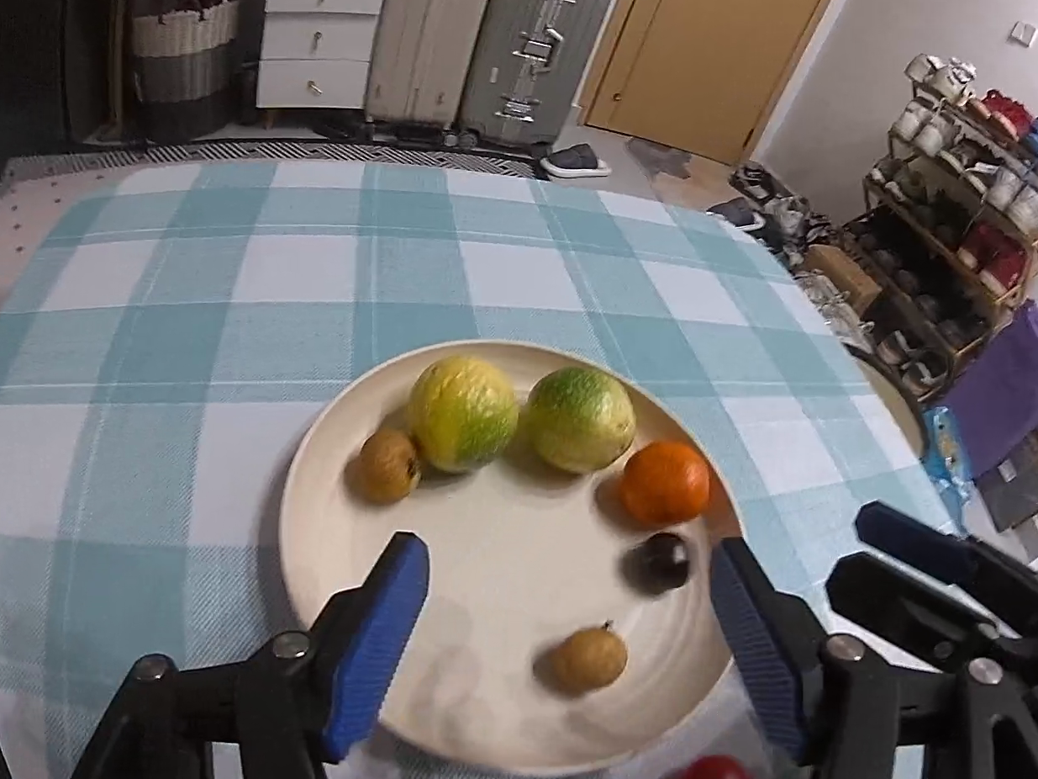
- which is deeper the purple bag or the orange fruit located at (664, 484)
Answer in JSON.
- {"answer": "purple bag"}
- The orange fruit located at (664, 484): how wide in centimetres? Answer in JSON.
- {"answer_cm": 4.1}
